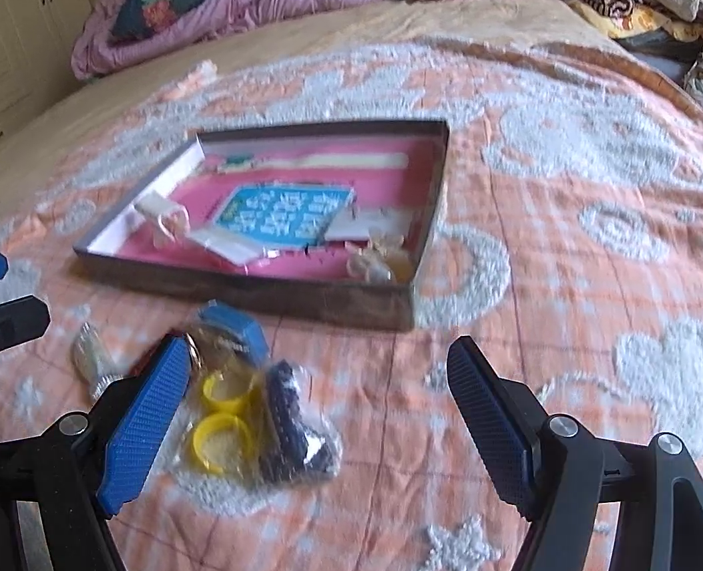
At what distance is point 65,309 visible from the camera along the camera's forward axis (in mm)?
306

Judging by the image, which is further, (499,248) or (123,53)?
(123,53)

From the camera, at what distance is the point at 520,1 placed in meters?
0.962

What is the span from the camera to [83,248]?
0.319 m

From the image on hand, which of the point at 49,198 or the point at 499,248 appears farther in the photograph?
the point at 49,198

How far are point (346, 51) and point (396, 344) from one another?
68.5 cm

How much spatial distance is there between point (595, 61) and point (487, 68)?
0.202 meters

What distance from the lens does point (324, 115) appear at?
0.505 metres

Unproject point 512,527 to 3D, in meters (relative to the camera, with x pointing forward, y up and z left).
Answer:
(0.157, -0.114, -0.076)

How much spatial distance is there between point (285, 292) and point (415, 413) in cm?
10.7

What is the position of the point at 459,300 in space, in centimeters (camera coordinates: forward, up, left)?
(25.5, -1.1, -6.9)

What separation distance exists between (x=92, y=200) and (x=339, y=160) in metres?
0.322

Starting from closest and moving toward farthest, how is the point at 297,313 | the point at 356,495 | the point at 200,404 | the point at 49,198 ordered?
the point at 356,495, the point at 200,404, the point at 297,313, the point at 49,198

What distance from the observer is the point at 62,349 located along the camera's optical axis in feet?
0.906

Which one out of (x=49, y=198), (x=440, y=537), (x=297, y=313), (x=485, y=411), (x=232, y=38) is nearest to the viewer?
(x=485, y=411)

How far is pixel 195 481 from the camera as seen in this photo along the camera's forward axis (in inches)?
7.90

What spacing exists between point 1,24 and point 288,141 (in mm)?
2528

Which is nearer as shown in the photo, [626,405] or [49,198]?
[626,405]

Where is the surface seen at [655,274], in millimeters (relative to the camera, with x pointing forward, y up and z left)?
(232, 0, -216)

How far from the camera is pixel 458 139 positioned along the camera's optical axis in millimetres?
408

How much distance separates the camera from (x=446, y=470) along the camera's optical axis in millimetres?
186

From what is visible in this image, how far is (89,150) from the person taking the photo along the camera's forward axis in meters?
0.617

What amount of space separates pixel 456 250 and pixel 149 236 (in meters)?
0.285
